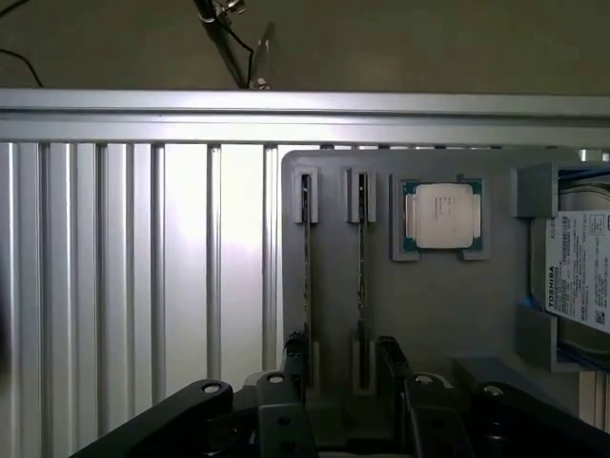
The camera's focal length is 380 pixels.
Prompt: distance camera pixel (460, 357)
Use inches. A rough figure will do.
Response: 10 inches

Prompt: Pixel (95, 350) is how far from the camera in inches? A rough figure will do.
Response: 10 inches

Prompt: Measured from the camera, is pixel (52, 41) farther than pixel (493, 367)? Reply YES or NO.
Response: YES

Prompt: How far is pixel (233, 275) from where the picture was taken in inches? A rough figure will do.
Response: 10 inches

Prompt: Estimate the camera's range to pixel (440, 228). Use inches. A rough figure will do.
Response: 9 inches

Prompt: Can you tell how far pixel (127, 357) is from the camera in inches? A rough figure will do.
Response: 10 inches

